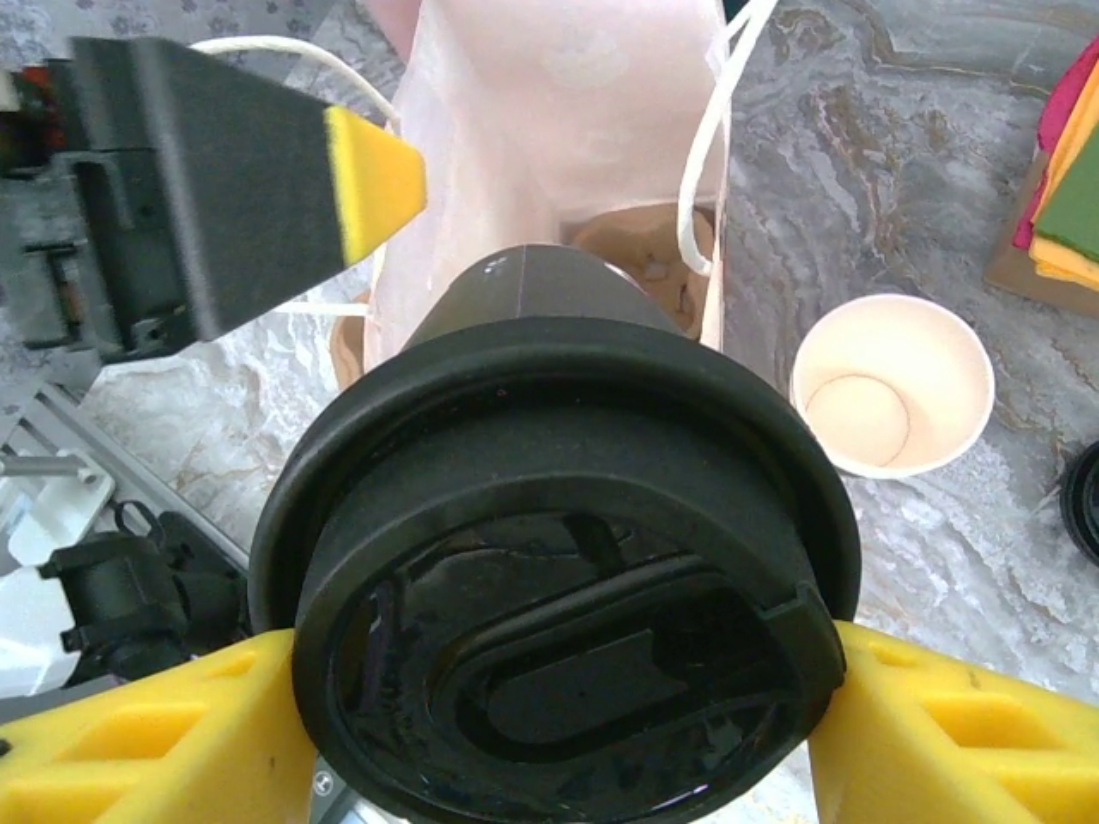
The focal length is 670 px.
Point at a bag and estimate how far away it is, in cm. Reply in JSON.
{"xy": [552, 112], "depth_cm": 35.2}
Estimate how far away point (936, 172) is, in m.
0.454
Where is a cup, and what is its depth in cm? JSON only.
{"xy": [890, 381], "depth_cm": 40.4}
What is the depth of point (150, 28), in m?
0.571
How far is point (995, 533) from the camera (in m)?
0.401
